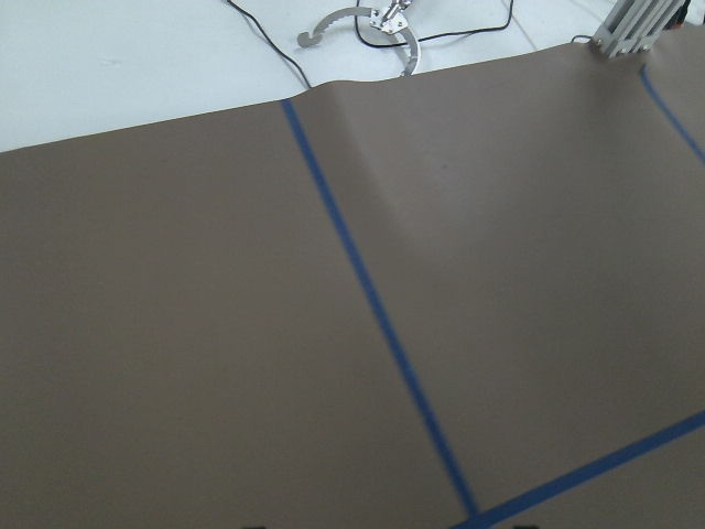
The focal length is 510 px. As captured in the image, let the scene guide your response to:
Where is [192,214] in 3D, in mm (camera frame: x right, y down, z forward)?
(-134, -45, 429)

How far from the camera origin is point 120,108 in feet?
1.893

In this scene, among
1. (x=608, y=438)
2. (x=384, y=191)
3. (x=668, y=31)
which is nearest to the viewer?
(x=608, y=438)

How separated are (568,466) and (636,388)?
0.297 feet

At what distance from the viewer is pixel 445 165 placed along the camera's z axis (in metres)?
0.485

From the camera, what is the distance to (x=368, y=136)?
48.9 centimetres

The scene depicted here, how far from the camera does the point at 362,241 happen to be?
1.438 feet

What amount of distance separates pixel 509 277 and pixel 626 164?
7.63 inches

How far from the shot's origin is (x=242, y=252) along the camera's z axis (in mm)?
419

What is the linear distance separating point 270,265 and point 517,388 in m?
0.218

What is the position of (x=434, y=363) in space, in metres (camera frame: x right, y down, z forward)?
(0.063, 0.074, 0.399)

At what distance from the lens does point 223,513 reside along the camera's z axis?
0.338 metres

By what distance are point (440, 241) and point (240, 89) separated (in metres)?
0.331

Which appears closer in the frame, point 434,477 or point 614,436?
point 434,477

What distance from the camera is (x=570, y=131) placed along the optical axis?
0.524 metres

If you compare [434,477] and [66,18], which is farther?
[66,18]

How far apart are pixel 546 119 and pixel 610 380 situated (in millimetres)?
271

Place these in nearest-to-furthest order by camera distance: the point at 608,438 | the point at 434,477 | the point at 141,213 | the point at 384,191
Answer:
the point at 434,477
the point at 608,438
the point at 141,213
the point at 384,191

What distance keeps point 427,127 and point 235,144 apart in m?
0.186

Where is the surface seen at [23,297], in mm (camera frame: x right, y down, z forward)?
(-246, 22, 381)

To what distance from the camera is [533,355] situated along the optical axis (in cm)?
41.1

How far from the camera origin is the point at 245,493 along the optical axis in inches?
13.57

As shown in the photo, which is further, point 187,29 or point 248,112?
point 187,29
